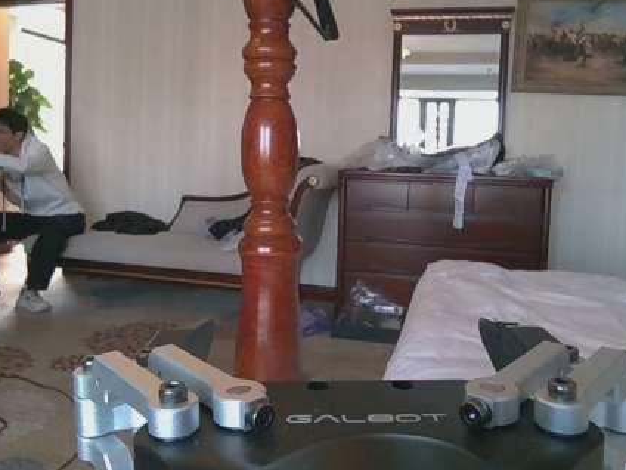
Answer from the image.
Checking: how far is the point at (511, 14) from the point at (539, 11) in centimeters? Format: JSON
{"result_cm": 17}

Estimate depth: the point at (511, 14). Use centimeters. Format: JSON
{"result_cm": 345}

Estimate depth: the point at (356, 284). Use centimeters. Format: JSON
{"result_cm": 341}

